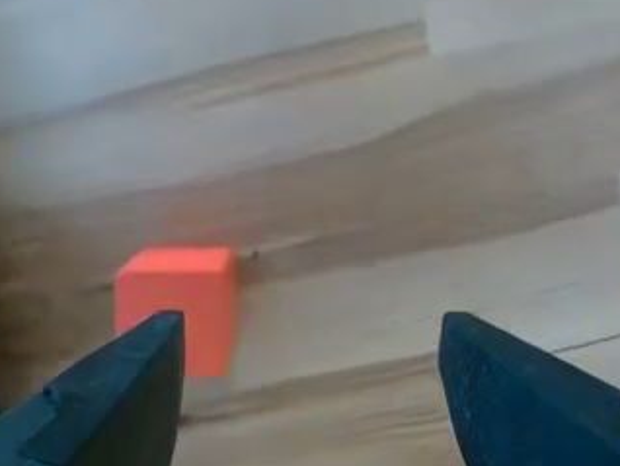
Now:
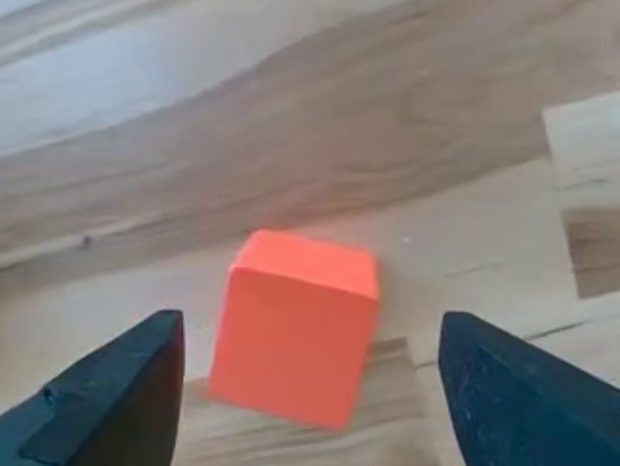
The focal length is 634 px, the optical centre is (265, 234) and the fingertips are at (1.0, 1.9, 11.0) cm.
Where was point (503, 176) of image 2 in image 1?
[588, 217]
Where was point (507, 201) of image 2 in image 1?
[589, 237]
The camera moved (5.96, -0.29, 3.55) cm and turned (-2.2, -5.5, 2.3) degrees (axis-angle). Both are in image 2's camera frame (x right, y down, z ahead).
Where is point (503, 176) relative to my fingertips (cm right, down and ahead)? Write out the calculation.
Match in image 1: (588, 217)
Lens distortion: small
Corrected for the turn = (588, 217) rotated by (2.2, 5.5, -2.3) degrees = (668, 176)
Shift in x = 668 - 503 = 165 px
Pixels from centre = 668 - 265 = 403 px
Depth = (focal length × move right - pixels from centre × move ahead) / shift = (634 × 5.96 - 403 × 3.55) / 165 = (3778.64 - 1430.65) / 165 = 2347.99 / 165 = 14.2 cm
Right of the camera = (x - centre x) × depth / focal length = (503 - 265) × 14.2 / 634 = 5.3 cm
Down from the camera = (y - centre y) × depth / focal length = (176 - 234) × 14.2 / 634 = -1.3 cm
Offset = (right, down, depth) - fingertips = (5.3, -1.3, 14.2) - (1.0, 1.9, 11.0) = (4.3, -3.2, 3.2) cm
Between the fingers? no
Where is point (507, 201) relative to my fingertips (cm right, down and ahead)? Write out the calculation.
Match in image 1: (589, 237)
Lens distortion: small
Corrected for the turn = (589, 237) rotated by (2.2, 5.5, -2.3) degrees = (670, 197)
Shift in x = 670 - 507 = 163 px
Pixels from centre = 670 - 265 = 405 px
Depth = (focal length × move right - pixels from centre × move ahead) / shift = (634 × 5.96 - 405 × 3.55) / 163 = (3778.64 - 1437.75) / 163 = 2340.89 / 163 = 14.4 cm
Right of the camera = (x - centre x) × depth / focal length = (507 - 265) × 14.4 / 634 = 5.5 cm
Down from the camera = (y - centre y) × depth / focal length = (201 - 234) × 14.4 / 634 = -0.7 cm
Offset = (right, down, depth) - fingertips = (5.5, -0.7, 14.4) - (1.0, 1.9, 11.0) = (4.5, -2.6, 3.4) cm
Between the fingers? no
